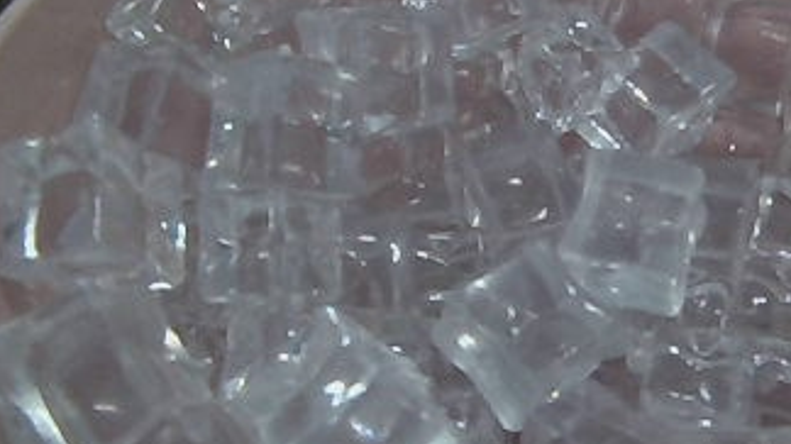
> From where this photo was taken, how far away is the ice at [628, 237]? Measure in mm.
201
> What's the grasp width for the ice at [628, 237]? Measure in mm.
22
